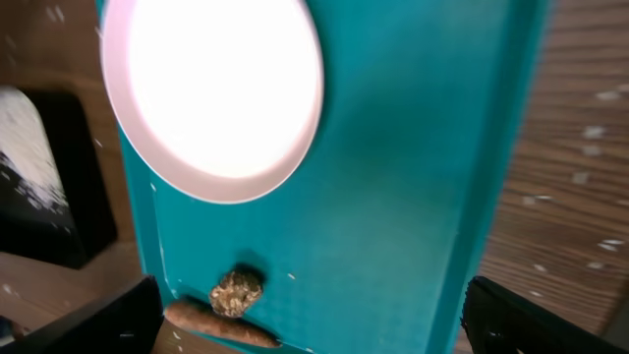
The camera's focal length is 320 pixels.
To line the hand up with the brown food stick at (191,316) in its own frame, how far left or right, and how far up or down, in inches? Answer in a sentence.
Move the gripper 4.9 in to the left and 7.6 in down.
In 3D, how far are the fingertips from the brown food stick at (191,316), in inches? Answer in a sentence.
Measured at the fingertips, my distance to the brown food stick at (191,316) is 11.1 in.
